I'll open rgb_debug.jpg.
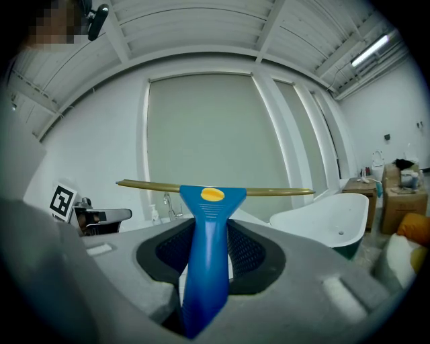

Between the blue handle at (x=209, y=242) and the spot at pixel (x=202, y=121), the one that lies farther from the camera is the spot at pixel (x=202, y=121).
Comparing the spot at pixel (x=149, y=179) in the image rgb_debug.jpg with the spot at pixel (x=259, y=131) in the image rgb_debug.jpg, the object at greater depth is the spot at pixel (x=259, y=131) in the image rgb_debug.jpg.
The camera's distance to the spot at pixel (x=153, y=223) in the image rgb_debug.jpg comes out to 0.612 m.
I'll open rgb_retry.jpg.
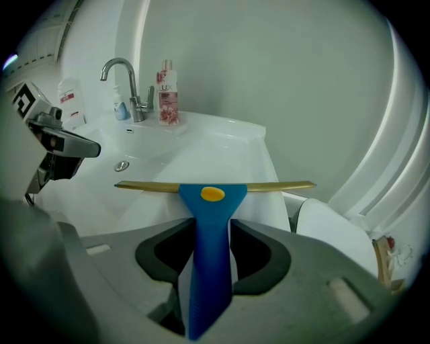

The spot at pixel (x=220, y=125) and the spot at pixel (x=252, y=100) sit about 0.189 m from each other.
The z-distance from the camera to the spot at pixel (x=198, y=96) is 0.400 m.
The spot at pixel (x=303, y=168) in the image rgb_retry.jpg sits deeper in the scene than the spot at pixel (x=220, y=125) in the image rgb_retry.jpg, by 0.105 m.
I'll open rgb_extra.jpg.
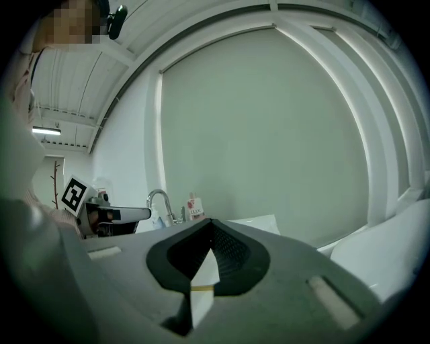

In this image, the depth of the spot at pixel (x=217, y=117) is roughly 0.614 m.
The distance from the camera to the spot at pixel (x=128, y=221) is 0.150 m.
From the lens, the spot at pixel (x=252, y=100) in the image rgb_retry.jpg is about 0.350 m away.
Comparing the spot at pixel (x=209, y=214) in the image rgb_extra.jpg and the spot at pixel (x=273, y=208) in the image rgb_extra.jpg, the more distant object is the spot at pixel (x=209, y=214) in the image rgb_extra.jpg.
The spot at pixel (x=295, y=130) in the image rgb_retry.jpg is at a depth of 0.355 m.
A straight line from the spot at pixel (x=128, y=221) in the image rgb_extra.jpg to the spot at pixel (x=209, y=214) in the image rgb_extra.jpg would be 0.529 m long.
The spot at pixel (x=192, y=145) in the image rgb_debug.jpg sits 0.938 m from the camera.
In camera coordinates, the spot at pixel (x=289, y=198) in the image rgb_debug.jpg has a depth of 1.000 m.
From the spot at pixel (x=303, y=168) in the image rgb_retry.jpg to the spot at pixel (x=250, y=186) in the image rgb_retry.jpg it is 0.521 m.
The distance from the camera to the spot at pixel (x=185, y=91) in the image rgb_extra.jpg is 0.733 m.
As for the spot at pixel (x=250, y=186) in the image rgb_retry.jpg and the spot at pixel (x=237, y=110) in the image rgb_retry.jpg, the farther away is the spot at pixel (x=237, y=110) in the image rgb_retry.jpg.
